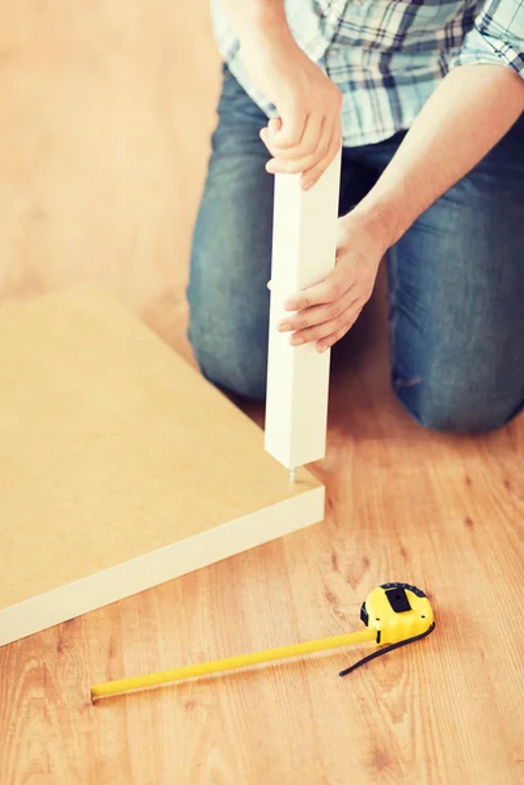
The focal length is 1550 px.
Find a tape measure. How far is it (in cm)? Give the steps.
Pixel: (379, 620)
Edge pixels: (91, 696), (431, 610)
Span in pixels = √((431 − 91)² + (696 − 610)²) = 351 px
True span ≈ 37.4 cm
Depth = focal length × true span / span in pixels = 1550 × 37.4 / 351 = 165.2 cm
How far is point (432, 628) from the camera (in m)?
1.668
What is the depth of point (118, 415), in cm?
190.3
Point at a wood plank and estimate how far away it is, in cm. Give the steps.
Pixel: (286, 280)
Edge pixels: (291, 466), (299, 175)
Span in pixels = √((299 − 291)² + (466 − 175)²) = 291 px
True span ≈ 30.9 cm
Depth = focal length × true span / span in pixels = 1550 × 30.9 / 291 = 164.6 cm
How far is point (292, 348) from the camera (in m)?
1.638
